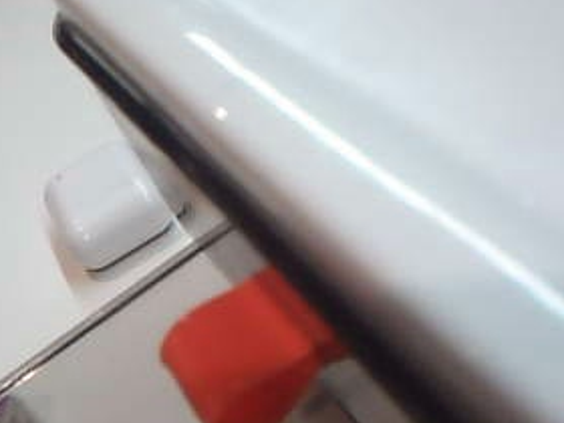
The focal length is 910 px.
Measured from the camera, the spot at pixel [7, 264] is 357 mm away.
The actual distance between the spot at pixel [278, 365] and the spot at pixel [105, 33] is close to 46 mm.
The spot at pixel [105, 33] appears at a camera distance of 114 mm.
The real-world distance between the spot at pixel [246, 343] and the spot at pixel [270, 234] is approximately 17 mm.
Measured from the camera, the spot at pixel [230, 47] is 99 mm away.
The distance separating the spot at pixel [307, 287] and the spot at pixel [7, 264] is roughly 286 mm.
